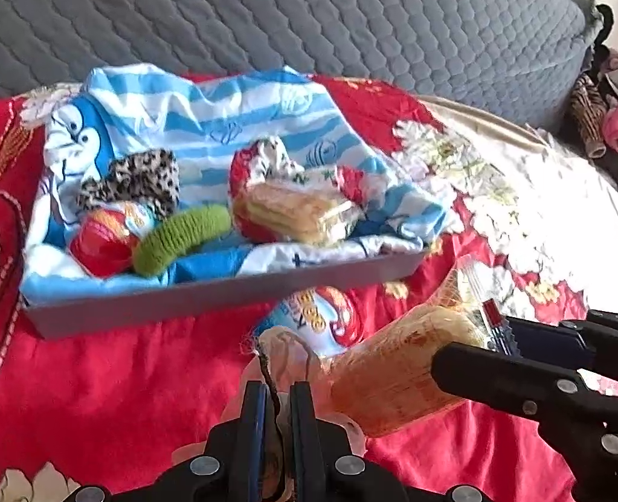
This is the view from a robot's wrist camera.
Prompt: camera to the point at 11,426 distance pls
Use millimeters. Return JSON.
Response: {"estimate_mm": 142}

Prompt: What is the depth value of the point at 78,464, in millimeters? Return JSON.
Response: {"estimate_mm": 145}

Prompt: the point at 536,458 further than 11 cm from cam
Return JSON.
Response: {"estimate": true}

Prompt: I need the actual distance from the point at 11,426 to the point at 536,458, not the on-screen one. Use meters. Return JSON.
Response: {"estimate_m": 0.339}

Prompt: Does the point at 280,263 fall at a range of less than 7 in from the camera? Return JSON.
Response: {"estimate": false}

